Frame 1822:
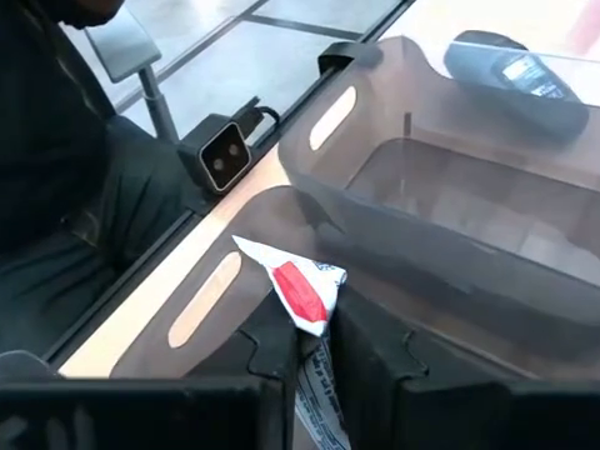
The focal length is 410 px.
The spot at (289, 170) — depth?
226 mm
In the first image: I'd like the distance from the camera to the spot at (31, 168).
542 mm
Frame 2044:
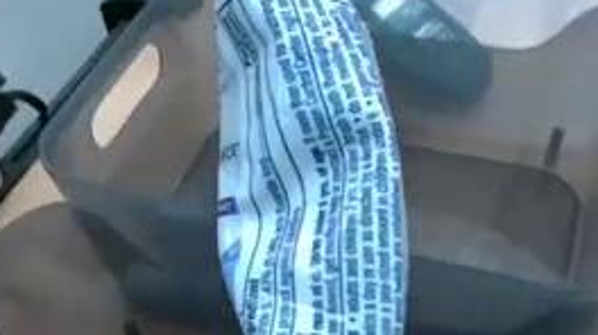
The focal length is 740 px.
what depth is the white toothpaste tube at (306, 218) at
97 mm
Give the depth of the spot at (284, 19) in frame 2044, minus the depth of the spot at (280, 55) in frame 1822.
-2039 mm
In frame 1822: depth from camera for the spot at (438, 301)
232 mm
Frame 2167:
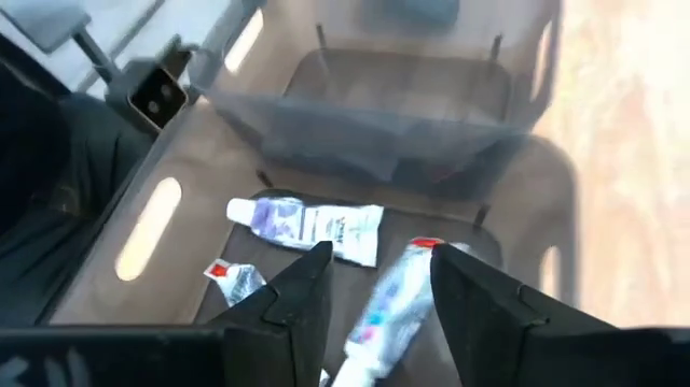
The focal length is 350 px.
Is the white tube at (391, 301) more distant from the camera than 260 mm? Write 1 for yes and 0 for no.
0
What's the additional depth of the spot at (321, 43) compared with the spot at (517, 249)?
129 mm
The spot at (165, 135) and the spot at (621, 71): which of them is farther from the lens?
The spot at (621, 71)
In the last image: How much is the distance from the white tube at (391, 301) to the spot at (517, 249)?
73 mm
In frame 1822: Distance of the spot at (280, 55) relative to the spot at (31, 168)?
1819 mm
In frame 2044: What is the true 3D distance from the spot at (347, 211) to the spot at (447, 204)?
246 mm
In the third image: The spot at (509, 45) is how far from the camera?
251 mm
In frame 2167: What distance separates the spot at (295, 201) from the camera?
222 mm
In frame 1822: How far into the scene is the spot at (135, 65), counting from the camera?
683 mm
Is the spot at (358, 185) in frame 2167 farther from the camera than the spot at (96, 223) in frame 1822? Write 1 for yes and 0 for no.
0
